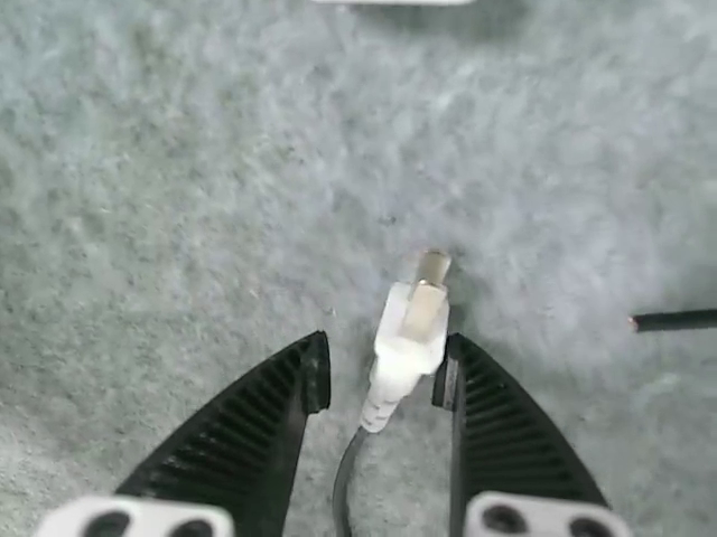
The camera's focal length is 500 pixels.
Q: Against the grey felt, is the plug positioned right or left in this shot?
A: Right.
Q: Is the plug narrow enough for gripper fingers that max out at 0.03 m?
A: Yes.
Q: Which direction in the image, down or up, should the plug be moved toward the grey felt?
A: Up.
